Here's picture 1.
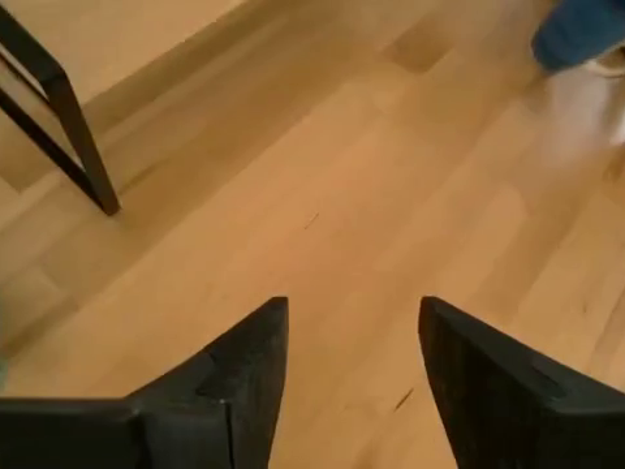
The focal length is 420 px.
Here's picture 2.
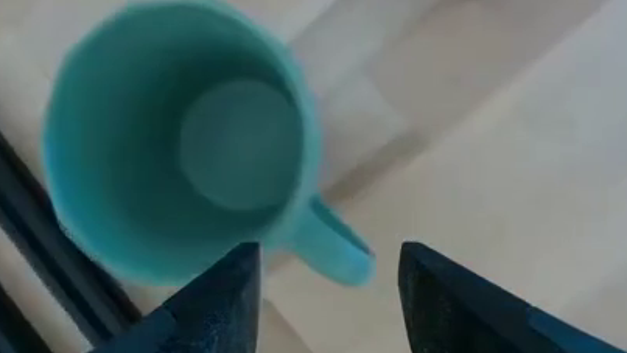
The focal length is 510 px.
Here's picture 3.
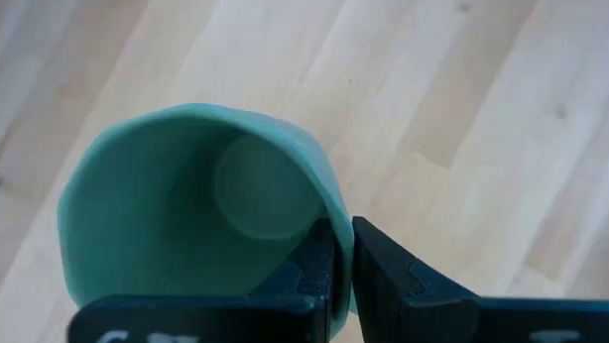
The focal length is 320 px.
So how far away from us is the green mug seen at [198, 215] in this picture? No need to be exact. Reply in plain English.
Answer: Around 6 in.
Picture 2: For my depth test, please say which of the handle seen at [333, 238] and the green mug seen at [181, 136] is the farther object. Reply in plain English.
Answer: That's the green mug.
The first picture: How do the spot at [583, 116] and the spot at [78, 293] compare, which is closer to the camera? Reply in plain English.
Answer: Should be the spot at [78, 293].
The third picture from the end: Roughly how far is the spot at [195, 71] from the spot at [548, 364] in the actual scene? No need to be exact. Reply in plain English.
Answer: Just about 15 in.
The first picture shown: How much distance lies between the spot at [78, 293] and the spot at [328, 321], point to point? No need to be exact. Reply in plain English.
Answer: approx 8 in
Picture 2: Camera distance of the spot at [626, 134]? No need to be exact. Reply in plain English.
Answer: Maybe 9 in.
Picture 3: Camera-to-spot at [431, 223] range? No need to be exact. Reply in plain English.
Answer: The spot at [431, 223] sits about 11 in away.
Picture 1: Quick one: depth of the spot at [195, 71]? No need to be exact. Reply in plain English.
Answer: The camera is 15 in from the spot at [195, 71].
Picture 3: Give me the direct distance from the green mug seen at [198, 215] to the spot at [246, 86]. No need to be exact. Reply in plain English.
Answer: Roughly 5 in.
